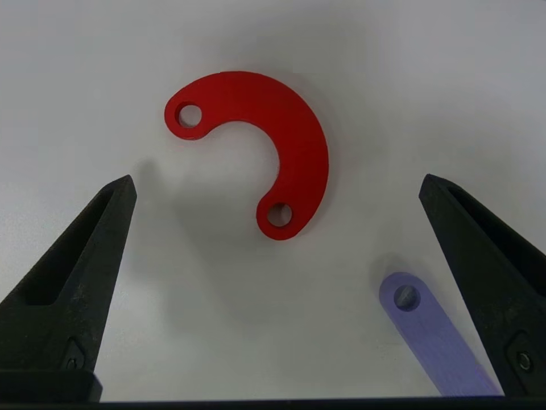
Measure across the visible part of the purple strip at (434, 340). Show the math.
Physical size ≈ 1.9 cm
Edge pixels: (414, 355), (454, 327)
Size in pixels = √((454 − 414)² + (355 − 327)²) = 49 px
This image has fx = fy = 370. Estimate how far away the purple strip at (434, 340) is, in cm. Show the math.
Depth = focal length × physical size / size in pixels = 370 × 1.9 / 49 = 14.3 cm
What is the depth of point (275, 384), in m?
0.143
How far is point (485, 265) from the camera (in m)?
0.087
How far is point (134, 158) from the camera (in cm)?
14.5
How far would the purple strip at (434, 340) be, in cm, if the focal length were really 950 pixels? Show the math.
Depth = focal length × physical size / size in pixels = 950 × 1.9 / 49 = 36.8 cm
